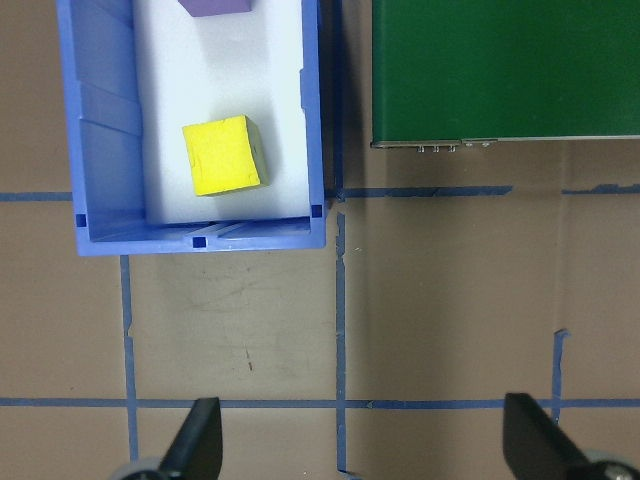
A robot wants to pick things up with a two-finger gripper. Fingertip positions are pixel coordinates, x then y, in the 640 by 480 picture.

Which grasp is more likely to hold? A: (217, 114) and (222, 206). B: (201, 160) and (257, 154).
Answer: A

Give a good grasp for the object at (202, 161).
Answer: [[187, 166], [270, 151]]

